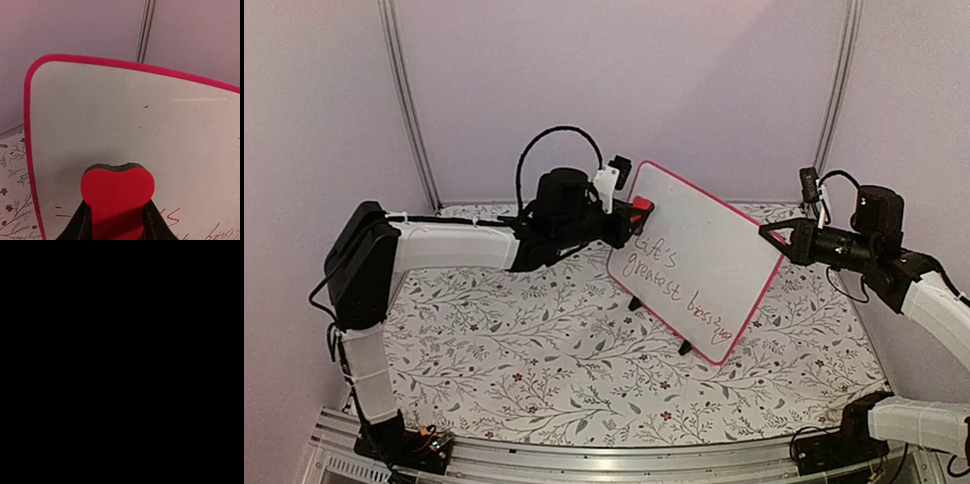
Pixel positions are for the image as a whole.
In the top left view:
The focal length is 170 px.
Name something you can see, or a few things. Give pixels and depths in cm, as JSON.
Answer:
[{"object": "eraser", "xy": [117, 192], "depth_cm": 7.9}]

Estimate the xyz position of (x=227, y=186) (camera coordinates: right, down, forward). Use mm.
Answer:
(119, 74, 154)

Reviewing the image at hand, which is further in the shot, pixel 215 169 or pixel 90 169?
pixel 215 169

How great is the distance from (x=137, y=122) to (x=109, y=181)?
0.060 metres

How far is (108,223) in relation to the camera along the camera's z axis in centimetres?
7.7

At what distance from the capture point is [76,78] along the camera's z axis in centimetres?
11.8

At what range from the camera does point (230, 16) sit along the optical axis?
39.5 cm

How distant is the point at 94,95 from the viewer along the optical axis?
0.122m

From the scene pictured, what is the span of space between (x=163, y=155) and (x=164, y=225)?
0.264 feet

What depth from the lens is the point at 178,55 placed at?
0.593m

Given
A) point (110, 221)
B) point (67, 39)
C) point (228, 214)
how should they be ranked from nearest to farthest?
point (110, 221) < point (228, 214) < point (67, 39)

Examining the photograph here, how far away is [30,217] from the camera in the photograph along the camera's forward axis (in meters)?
0.247

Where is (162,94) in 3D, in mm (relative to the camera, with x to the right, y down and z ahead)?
(32, -19, 123)

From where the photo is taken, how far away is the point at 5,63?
312mm

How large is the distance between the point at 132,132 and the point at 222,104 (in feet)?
0.261

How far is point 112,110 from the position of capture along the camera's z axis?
12.6cm

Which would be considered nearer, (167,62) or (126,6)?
(126,6)

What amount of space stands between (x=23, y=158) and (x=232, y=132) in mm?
392
